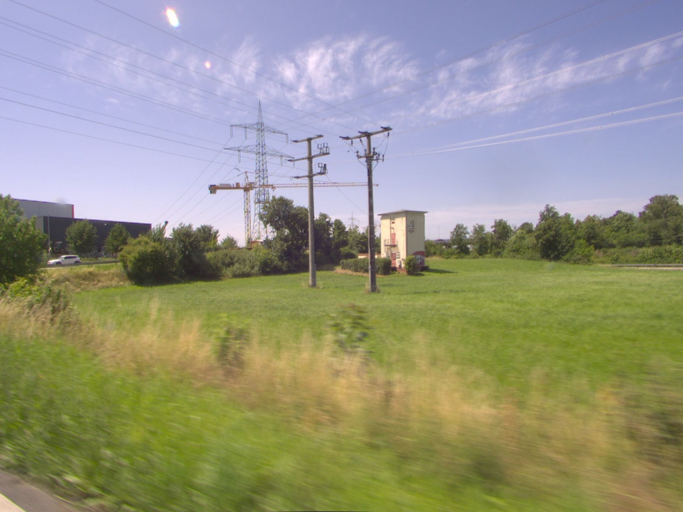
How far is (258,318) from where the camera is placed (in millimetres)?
21328

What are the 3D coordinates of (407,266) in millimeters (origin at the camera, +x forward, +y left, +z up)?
(70067, -10777, -1692)

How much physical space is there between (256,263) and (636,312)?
6097 centimetres

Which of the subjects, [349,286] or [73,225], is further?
[73,225]

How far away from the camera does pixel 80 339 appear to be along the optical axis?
6601 millimetres

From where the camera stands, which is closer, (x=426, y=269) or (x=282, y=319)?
(x=282, y=319)

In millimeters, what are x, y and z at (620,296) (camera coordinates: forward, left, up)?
(27845, -17869, -2507)

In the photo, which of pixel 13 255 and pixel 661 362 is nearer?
pixel 661 362

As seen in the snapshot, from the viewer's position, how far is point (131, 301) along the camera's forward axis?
30348 mm

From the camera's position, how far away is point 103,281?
51232mm

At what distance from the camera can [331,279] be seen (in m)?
64.0

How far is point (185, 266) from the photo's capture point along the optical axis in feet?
213

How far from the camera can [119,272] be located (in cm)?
5470

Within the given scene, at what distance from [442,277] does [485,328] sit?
4342cm

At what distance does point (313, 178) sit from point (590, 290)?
1168 inches

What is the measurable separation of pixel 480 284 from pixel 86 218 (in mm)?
70441

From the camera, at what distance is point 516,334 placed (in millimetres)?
15950

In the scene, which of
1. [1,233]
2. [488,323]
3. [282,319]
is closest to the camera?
[488,323]

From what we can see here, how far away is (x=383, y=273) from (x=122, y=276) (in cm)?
4036

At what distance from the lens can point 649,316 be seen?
760 inches

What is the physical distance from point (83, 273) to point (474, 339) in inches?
1976

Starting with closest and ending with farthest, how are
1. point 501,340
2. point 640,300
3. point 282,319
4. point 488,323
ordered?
1. point 501,340
2. point 488,323
3. point 282,319
4. point 640,300

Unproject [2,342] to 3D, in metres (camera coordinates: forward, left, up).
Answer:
(4.87, 4.12, -1.01)
